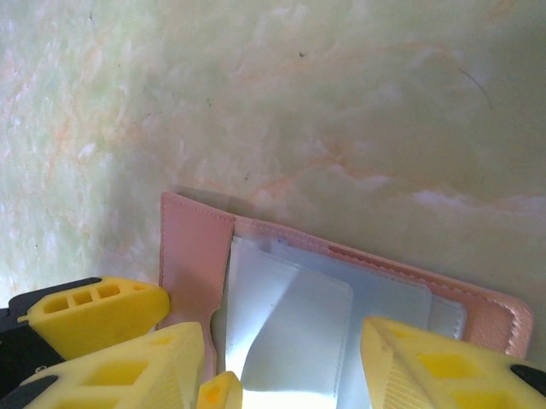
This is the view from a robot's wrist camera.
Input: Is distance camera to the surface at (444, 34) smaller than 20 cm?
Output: Yes
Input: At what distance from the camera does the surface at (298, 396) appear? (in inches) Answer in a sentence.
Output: Along the camera's viewing axis, the surface at (298, 396) is 5.2 in out.
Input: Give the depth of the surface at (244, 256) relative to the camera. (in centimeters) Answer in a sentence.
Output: From where the picture was taken, the surface at (244, 256) is about 14.7 cm away.
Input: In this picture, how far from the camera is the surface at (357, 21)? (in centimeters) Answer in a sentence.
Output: Relative to the camera, the surface at (357, 21) sits at a depth of 11.0 cm.
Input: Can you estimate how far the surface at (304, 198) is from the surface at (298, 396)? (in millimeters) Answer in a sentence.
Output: Measured in 3D, the distance from the surface at (298, 396) to the surface at (304, 198) is 79 mm.
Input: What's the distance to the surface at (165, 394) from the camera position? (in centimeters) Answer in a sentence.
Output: The depth of the surface at (165, 394) is 6.6 cm.
